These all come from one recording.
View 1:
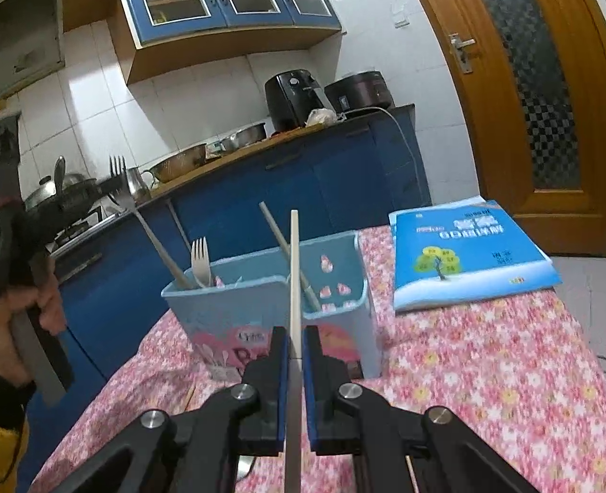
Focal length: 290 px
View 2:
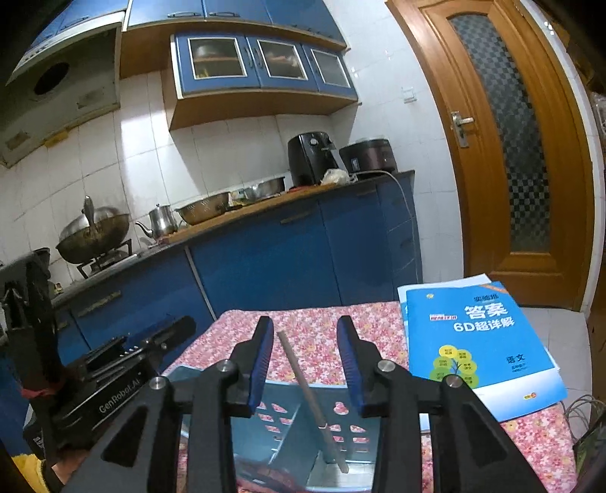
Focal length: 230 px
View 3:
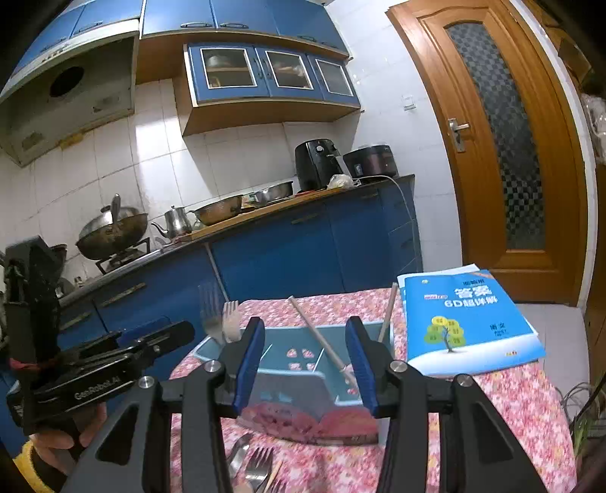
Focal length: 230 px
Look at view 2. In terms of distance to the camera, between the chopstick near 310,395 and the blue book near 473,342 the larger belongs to the blue book.
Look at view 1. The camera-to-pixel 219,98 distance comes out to 120.9 cm.
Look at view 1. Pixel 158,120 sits 104.5 cm from the camera.
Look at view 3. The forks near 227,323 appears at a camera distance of 24.8 cm.
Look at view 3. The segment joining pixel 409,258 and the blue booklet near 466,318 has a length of 109.3 cm.
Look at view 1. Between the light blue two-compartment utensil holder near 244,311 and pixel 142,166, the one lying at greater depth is pixel 142,166.
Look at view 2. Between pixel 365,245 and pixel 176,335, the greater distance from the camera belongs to pixel 365,245.
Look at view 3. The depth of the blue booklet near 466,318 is 27.4 cm.
